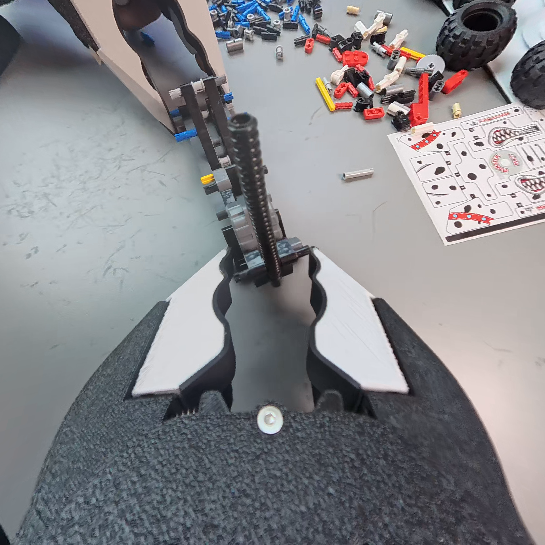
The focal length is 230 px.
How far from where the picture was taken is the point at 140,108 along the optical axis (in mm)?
214

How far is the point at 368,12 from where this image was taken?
0.24m

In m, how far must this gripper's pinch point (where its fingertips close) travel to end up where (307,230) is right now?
0.04

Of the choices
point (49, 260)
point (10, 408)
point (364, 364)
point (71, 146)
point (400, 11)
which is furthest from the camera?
point (400, 11)

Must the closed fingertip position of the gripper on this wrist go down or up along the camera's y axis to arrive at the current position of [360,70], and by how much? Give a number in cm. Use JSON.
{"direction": "up", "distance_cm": 17.4}

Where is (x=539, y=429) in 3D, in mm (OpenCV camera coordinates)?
(154, 90, 132)

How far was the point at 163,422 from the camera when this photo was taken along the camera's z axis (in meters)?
0.05

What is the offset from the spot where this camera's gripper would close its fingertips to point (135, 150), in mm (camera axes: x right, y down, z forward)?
(-120, -92, 47)

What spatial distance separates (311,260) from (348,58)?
0.22 metres

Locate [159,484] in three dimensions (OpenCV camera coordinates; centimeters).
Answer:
(-2.1, 3.9, 4.2)

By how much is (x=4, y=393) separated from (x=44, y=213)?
13.1 centimetres

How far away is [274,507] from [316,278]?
0.08m

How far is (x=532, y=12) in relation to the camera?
224 mm

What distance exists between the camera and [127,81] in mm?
172

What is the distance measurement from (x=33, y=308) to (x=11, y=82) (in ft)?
0.80

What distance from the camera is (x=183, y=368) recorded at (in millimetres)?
67

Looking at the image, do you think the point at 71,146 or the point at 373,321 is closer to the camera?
the point at 373,321

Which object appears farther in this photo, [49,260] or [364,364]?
[49,260]

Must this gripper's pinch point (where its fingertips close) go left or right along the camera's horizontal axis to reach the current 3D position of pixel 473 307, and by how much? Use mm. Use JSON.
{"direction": "right", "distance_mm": 134}

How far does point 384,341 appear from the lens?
0.247 feet

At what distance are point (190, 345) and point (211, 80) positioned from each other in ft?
0.57

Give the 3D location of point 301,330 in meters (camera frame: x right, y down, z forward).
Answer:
(0.019, 0.039, 0.153)

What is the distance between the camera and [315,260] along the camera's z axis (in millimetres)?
120

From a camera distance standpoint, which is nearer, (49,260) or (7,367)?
(7,367)

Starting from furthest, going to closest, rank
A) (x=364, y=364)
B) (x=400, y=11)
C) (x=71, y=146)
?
(x=400, y=11), (x=71, y=146), (x=364, y=364)

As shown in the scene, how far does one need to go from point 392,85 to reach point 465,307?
0.21m

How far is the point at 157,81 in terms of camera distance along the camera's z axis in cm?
22.3
